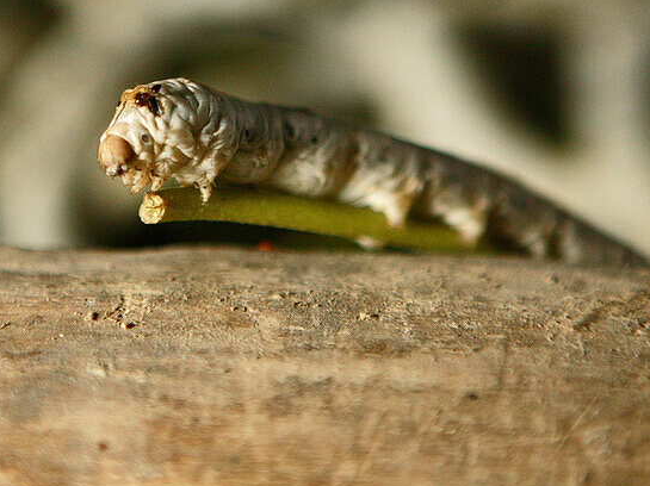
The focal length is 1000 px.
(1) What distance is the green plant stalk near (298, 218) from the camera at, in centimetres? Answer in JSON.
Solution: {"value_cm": 8.6}
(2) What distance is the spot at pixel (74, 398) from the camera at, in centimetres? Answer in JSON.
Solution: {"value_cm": 7.0}
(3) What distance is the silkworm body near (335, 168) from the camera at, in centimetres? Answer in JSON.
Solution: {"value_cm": 8.8}
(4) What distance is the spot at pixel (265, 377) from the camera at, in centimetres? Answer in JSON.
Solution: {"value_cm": 7.1}
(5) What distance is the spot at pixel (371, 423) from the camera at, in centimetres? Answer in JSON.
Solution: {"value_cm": 6.7}
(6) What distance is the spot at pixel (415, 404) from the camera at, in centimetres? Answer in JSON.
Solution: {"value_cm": 6.8}
